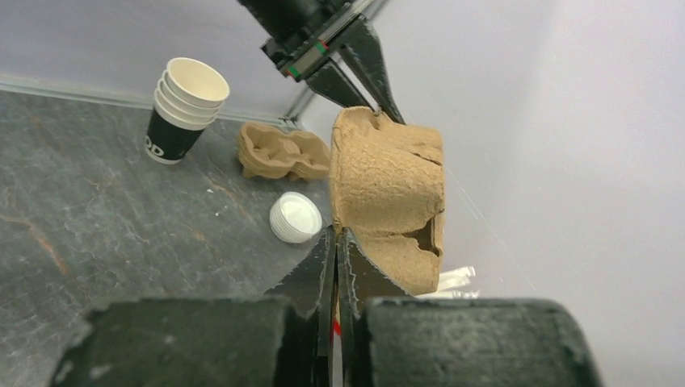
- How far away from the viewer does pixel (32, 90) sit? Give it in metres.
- ~0.518 metres.
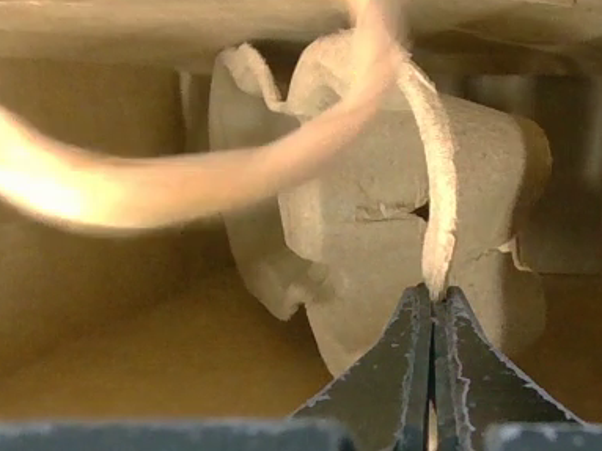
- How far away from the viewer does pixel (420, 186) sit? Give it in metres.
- ~0.203 metres.
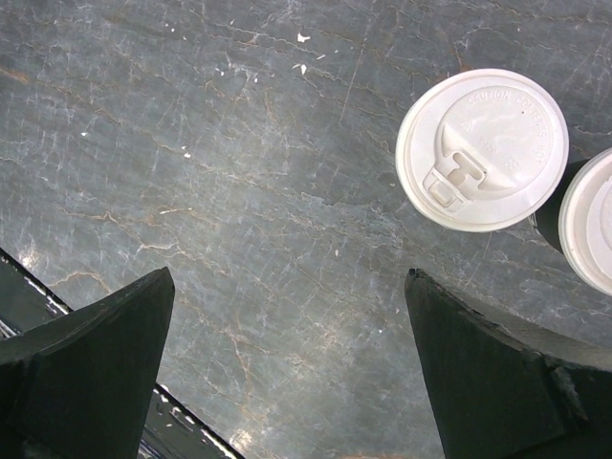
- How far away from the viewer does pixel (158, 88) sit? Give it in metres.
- ~0.373 metres.
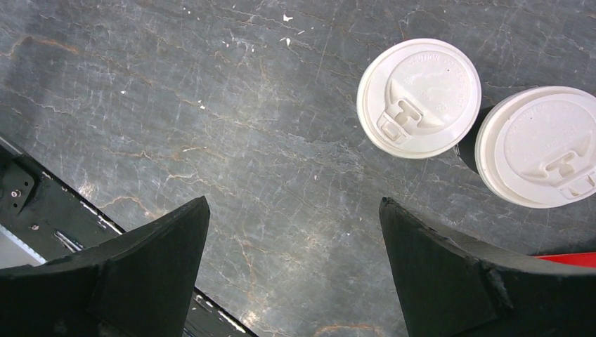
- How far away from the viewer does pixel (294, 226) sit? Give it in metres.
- ~0.377 metres.
